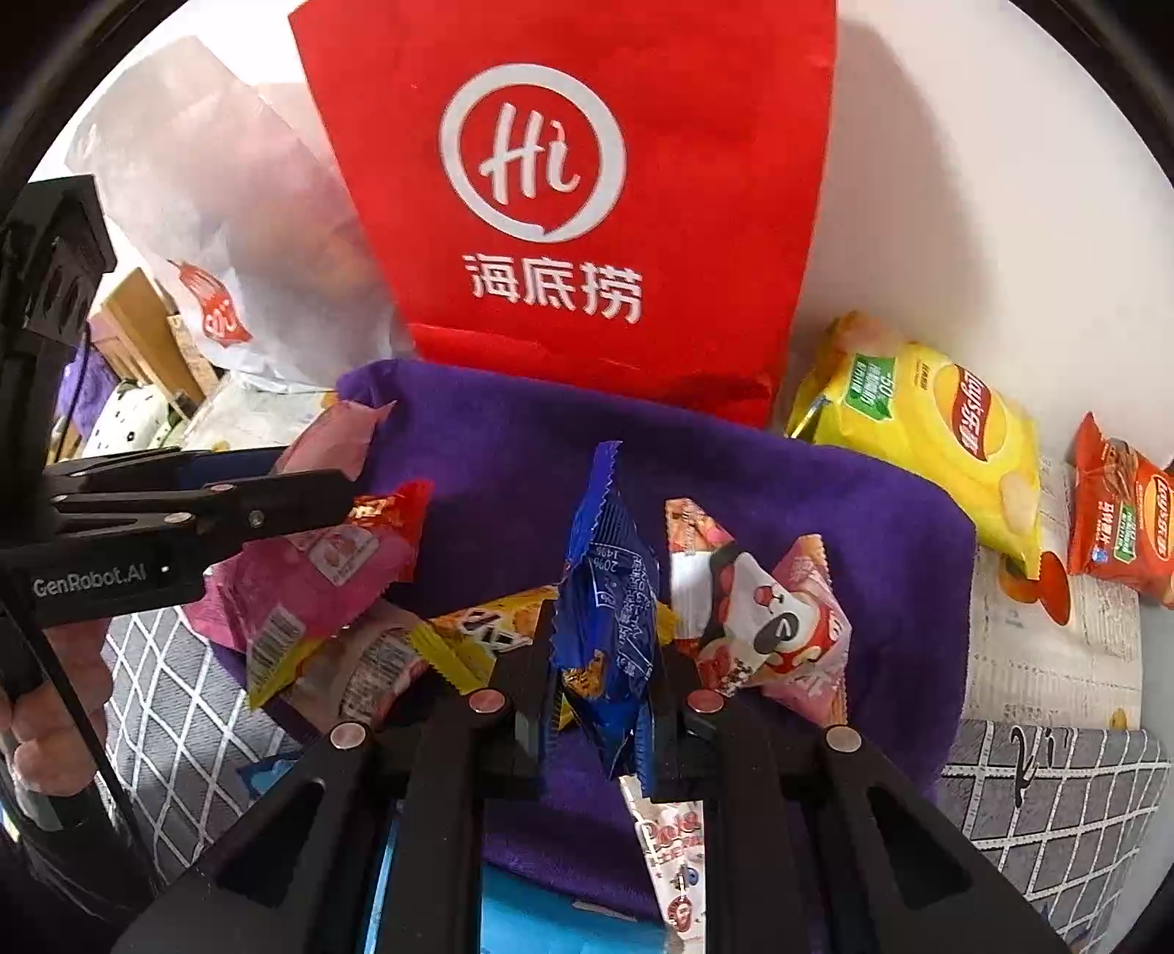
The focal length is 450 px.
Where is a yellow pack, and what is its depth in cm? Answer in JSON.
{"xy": [890, 398], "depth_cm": 19.8}
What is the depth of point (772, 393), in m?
0.200
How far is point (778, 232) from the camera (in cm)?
13.0
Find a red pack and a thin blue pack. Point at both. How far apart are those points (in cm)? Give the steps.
Red pack: pixel (585, 194), depth ≈ 14.8 cm
Thin blue pack: pixel (605, 610), depth ≈ 8.1 cm
Offset across the image ≈ 14.0 cm
Depth offset = 14.8 − 8.1 = 6.7 cm
Straight-line distance = √(offset across the image² + depth offset²) = √(14.0² + 6.7²) = 15.5 cm
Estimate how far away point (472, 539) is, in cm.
22.1
